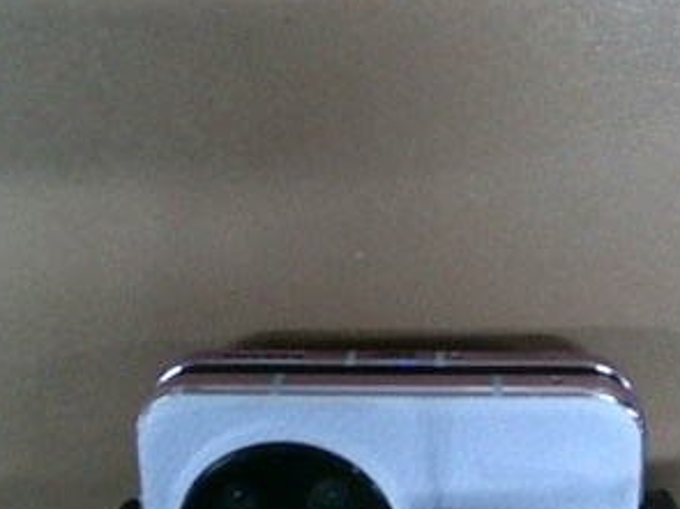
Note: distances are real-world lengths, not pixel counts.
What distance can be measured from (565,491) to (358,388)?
33mm

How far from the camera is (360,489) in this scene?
0.13m

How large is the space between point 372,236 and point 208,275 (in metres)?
0.03

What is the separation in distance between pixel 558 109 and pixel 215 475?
0.07 meters

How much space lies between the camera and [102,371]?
15.2 centimetres

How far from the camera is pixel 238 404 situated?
0.417 ft

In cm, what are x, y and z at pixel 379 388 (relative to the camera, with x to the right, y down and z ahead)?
(0.6, 1.8, 12.6)

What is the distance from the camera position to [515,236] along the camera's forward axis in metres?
0.14

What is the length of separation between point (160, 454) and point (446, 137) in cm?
6.2

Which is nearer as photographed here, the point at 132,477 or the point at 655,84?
the point at 655,84

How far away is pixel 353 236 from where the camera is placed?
0.468 ft

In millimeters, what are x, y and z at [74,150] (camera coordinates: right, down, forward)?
(-40, -16, 143)

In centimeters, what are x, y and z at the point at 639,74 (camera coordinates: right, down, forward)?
(4.7, -2.8, 13.3)

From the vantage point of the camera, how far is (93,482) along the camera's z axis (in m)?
0.16

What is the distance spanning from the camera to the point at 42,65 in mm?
141

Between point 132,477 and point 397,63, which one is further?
point 132,477

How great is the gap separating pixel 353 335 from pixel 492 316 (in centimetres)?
2.3

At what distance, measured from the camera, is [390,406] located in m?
0.12

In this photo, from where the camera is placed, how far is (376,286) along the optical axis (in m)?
0.14

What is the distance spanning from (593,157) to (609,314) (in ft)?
0.09
